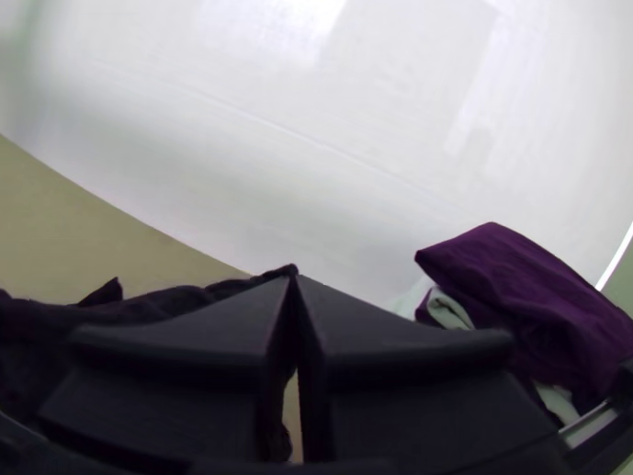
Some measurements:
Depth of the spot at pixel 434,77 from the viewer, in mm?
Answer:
370
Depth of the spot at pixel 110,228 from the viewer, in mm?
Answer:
377
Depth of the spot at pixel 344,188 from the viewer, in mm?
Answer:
445
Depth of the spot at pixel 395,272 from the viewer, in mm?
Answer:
497
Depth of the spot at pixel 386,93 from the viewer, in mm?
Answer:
385
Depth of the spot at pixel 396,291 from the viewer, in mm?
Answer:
509
